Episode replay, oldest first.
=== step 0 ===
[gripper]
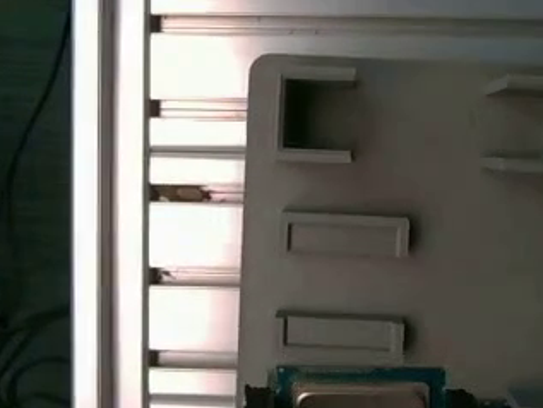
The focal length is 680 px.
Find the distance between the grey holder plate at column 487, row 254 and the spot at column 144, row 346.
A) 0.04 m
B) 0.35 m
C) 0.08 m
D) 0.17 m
D

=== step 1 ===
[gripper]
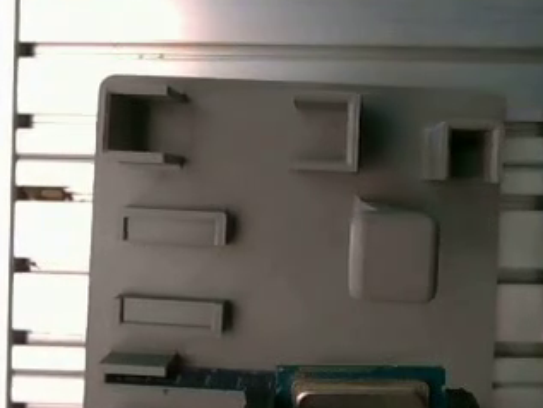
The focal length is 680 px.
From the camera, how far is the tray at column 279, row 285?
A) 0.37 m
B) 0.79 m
A

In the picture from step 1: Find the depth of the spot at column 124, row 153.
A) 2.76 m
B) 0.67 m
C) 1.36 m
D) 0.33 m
D

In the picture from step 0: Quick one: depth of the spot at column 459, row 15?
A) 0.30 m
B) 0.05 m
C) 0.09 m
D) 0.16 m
A

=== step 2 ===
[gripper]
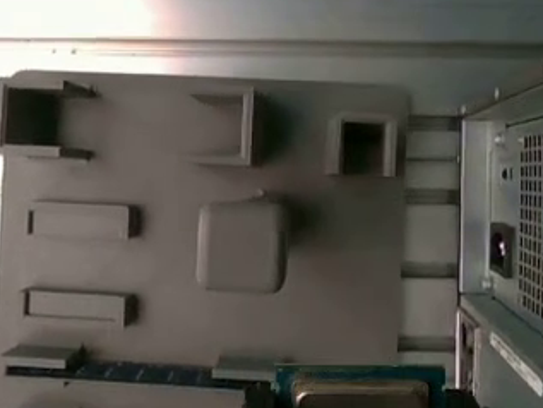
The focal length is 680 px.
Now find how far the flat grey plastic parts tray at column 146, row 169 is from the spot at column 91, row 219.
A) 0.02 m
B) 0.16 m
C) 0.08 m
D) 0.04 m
D

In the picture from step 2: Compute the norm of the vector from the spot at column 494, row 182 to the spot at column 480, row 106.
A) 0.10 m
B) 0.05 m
B

